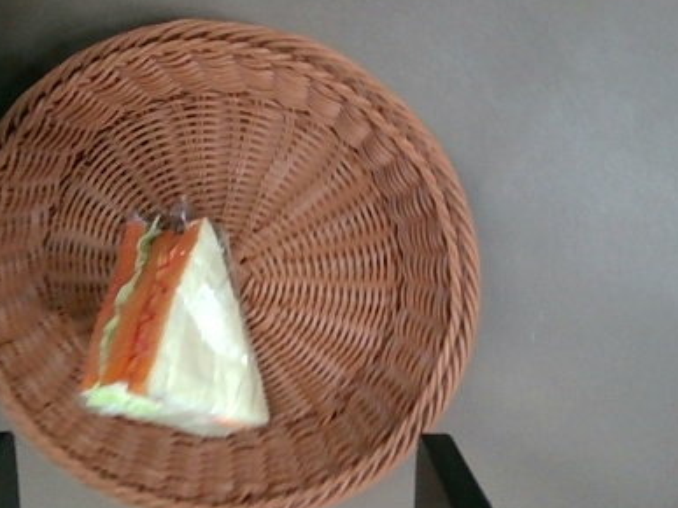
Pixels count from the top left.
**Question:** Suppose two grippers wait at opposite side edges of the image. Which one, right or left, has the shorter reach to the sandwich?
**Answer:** left

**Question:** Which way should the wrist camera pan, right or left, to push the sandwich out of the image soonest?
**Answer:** right

